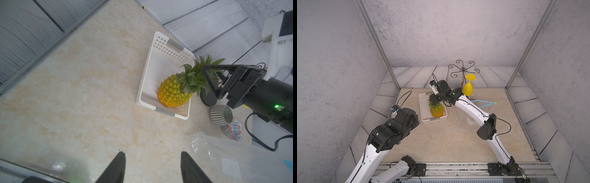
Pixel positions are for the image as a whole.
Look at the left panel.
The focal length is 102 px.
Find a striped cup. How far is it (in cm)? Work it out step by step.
Position in the image: (220, 115)
Opposite edges: (209, 117), (232, 114)
Size in pixels = √((232 - 209)² + (117 - 114)²) = 23 px
True size ≈ 11.4 cm
Distance from the camera = focal length × true size / size in pixels = 102 × 11.4 / 23 = 50.6 cm
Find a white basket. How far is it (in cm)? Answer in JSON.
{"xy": [147, 63], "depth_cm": 35.9}
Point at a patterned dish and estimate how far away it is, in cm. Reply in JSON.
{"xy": [233, 129], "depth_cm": 53.6}
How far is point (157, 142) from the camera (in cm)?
40.1
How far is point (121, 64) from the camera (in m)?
0.399
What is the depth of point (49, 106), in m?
0.284
